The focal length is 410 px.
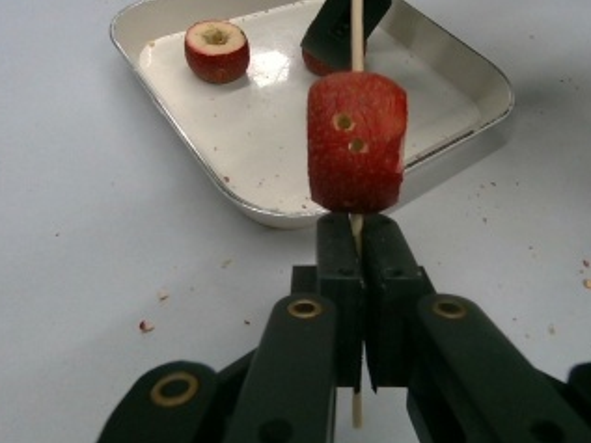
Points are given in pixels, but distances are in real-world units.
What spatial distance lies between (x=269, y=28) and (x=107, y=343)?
17.9cm

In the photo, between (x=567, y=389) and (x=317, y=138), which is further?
(x=317, y=138)

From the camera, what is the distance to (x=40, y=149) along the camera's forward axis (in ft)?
0.542

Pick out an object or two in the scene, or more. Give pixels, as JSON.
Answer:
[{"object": "skewer", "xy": [353, 26]}]

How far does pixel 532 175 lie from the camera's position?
0.590ft

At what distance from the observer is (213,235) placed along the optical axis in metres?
0.149

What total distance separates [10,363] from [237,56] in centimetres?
14.2

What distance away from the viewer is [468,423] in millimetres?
48

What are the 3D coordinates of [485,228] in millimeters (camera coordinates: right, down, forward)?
(77, 3, 161)

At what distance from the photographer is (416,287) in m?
0.069

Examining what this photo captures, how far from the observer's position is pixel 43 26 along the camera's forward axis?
211 millimetres

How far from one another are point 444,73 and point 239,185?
131 millimetres

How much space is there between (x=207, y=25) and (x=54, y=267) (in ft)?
0.405

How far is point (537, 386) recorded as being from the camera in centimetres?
4.8

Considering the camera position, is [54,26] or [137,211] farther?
[54,26]

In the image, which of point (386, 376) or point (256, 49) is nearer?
point (386, 376)

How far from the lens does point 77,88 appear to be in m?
0.187

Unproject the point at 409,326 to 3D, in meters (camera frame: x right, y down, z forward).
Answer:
(0.020, 0.018, 0.069)
